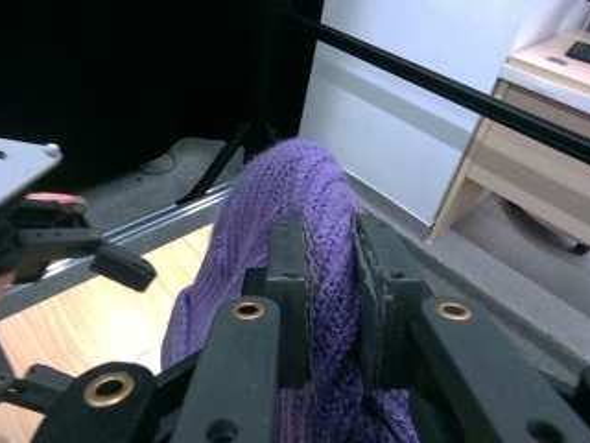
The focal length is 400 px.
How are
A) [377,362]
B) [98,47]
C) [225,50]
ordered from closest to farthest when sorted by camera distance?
[377,362] < [98,47] < [225,50]

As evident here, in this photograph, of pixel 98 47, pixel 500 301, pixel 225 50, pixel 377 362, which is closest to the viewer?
pixel 377 362

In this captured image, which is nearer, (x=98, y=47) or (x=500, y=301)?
(x=98, y=47)

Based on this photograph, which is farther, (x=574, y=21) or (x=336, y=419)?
(x=574, y=21)

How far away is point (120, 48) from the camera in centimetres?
124.5

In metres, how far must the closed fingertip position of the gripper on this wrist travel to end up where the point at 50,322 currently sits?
0.522

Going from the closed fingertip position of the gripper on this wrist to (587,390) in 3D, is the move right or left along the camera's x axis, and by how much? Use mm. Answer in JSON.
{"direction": "right", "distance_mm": 32}

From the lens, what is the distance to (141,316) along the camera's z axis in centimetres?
52.7

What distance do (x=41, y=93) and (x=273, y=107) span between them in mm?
769

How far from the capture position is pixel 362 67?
1.489m

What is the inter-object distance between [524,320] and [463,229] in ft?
1.451

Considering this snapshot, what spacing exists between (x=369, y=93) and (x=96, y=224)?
111.5 cm

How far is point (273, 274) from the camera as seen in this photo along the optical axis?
0.078 meters

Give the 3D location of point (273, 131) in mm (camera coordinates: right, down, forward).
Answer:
(-83, -351, 1574)

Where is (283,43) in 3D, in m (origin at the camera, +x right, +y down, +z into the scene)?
(-0.042, -0.626, 1.405)

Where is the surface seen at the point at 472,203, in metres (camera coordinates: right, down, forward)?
(0.761, -0.075, 1.711)

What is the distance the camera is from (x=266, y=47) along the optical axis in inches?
52.52

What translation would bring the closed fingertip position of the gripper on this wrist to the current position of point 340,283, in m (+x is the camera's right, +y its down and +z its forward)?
(0.002, 0.008, -0.018)

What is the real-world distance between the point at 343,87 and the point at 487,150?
600 mm

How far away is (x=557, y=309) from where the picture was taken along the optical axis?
1391 mm

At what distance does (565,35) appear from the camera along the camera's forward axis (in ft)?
4.495

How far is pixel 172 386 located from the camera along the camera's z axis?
0.214ft

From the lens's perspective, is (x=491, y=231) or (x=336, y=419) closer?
(x=336, y=419)

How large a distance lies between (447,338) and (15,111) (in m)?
1.393

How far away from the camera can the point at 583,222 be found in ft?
3.875

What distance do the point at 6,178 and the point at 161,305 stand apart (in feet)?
1.260

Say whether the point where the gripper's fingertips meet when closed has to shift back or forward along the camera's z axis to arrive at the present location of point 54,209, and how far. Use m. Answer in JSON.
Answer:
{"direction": "forward", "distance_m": 0.129}
